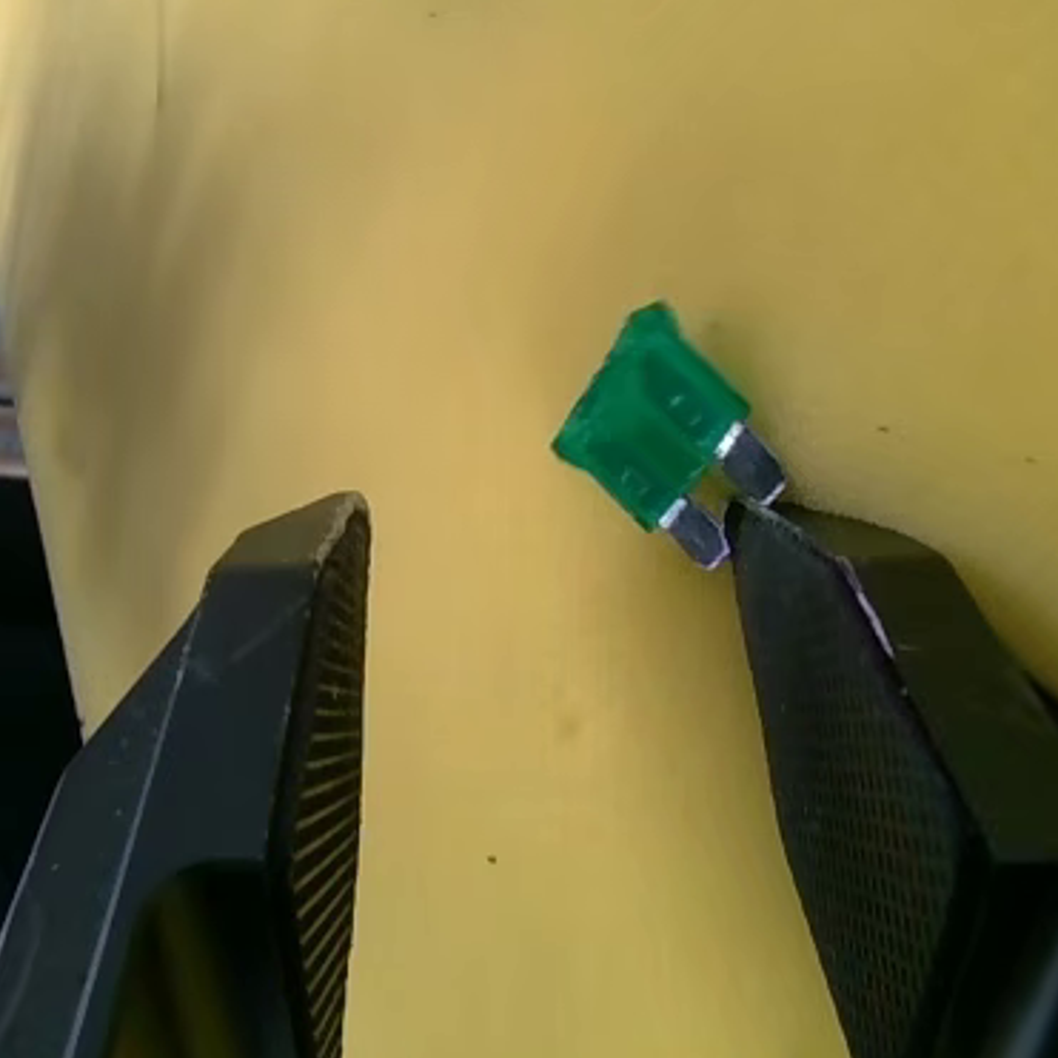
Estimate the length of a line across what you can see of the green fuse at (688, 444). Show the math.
Physical span ≈ 1.8 cm
Endpoints: (599, 370), (759, 503)
Span in the image = √((759 − 599)² + (503 − 370)²) = 208 px
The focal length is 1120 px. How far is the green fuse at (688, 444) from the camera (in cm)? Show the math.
Distance = focal length × physical span ÷ span in the image = 1120 × 1.8 ÷ 208 = 9.7 cm
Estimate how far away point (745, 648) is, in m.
0.10
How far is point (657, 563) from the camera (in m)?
0.11
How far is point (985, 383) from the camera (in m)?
0.08
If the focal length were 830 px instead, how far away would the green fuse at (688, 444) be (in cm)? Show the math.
Distance = focal length × physical span ÷ span in the image = 830 × 1.8 ÷ 208 = 7.2 cm
